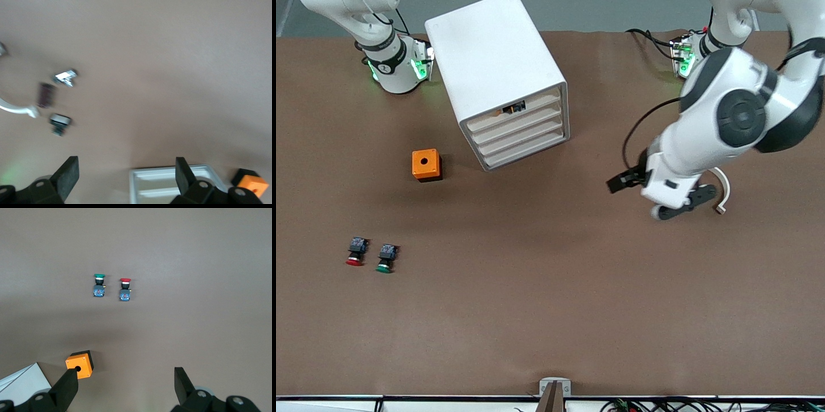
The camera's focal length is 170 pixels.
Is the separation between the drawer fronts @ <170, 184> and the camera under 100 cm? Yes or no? yes
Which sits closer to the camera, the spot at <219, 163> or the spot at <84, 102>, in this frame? the spot at <84, 102>
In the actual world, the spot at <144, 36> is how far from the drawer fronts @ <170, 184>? 46.9 cm
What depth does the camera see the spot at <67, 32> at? 39.3 cm
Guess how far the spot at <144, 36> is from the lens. 41.1 cm
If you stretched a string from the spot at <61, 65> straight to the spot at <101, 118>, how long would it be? 18.0 cm
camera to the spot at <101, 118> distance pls 48.9 cm
